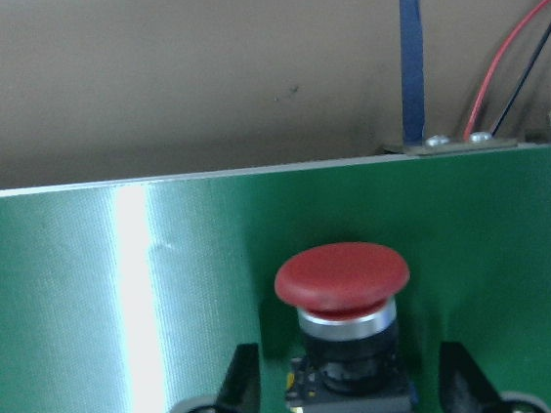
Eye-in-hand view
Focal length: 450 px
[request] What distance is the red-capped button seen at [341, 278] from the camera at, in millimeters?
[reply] Close to 133 millimeters.
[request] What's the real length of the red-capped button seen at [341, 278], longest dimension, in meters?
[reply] Roughly 0.040 meters.
